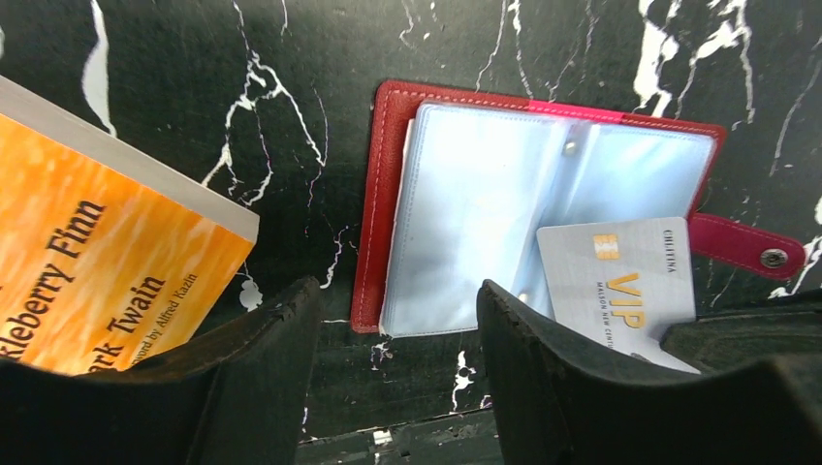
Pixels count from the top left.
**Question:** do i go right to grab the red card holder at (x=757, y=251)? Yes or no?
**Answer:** yes

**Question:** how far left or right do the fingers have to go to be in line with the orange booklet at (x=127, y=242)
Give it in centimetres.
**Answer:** About 8.0 centimetres to the left.

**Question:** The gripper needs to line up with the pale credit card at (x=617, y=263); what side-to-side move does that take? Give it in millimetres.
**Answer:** 87 millimetres to the right, roughly.

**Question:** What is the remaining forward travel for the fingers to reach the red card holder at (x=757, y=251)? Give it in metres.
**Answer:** 0.030 metres ahead.

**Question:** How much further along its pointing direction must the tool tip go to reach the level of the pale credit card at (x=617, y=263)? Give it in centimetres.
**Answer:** 1.5 centimetres ahead.

